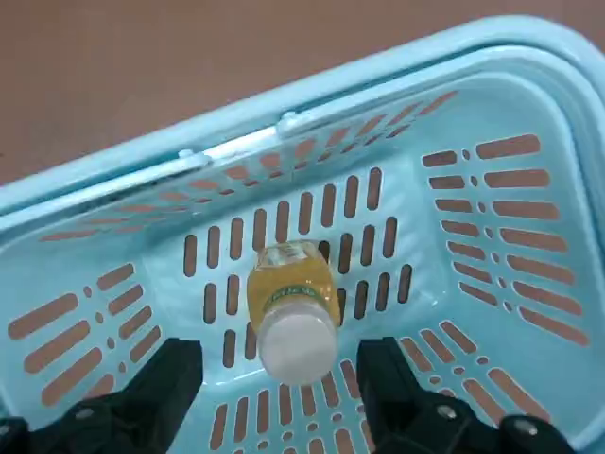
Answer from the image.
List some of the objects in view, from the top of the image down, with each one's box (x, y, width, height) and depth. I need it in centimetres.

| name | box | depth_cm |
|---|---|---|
| light blue plastic basket | [0, 17, 605, 437] | 27.8 |
| yellow bottle | [247, 240, 93, 145] | 18.6 |

